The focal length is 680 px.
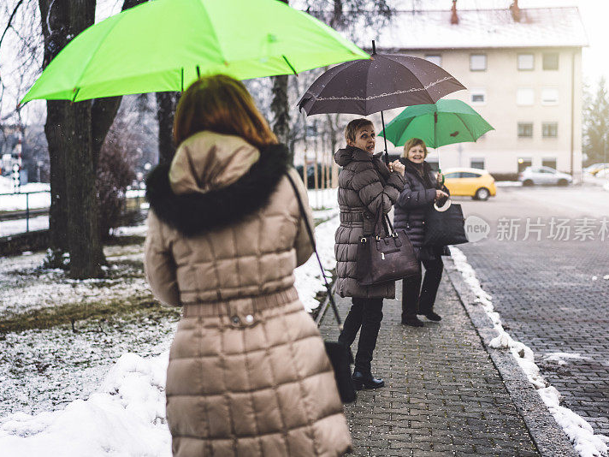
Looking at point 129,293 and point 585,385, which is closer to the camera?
point 585,385

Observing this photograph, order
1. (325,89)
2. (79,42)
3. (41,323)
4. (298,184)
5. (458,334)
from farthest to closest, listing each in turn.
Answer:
(41,323)
(458,334)
(325,89)
(79,42)
(298,184)

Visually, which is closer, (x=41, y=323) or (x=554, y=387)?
(x=554, y=387)

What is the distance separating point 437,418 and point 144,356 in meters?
2.91

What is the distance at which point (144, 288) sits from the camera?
1025 centimetres

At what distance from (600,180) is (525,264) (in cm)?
5535

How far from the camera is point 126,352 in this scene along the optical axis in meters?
6.61

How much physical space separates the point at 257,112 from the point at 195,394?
1.01 meters

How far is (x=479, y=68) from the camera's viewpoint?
2293 inches

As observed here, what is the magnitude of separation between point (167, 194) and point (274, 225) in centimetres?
39

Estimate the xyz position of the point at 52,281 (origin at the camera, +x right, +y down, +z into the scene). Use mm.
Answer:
(-3989, 847, 10835)

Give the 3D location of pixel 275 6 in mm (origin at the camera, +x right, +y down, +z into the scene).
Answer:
(-115, -890, 2734)

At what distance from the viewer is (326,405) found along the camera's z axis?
2.41m

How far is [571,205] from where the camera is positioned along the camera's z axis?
27706 millimetres

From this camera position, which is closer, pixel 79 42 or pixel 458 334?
pixel 79 42

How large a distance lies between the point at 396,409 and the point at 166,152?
11060 mm

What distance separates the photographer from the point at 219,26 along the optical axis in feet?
8.29

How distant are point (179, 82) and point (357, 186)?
156 centimetres

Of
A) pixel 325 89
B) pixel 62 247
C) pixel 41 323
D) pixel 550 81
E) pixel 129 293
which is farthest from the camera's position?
pixel 550 81

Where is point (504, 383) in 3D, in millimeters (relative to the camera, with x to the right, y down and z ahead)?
(1560, 1212, 5303)

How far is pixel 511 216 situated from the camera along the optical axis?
23016 mm

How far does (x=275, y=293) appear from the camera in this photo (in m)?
2.42

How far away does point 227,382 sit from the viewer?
91.4 inches
